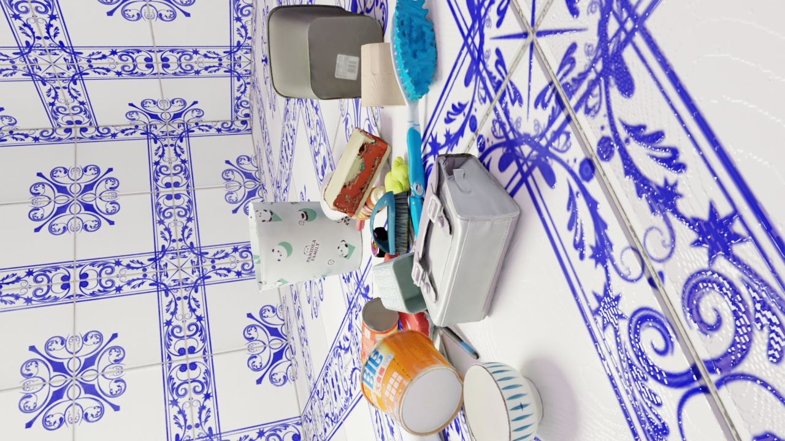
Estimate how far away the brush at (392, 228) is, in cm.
103.0
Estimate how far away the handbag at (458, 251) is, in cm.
76.9
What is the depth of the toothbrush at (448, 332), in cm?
90.6
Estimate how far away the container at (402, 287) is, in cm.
92.5
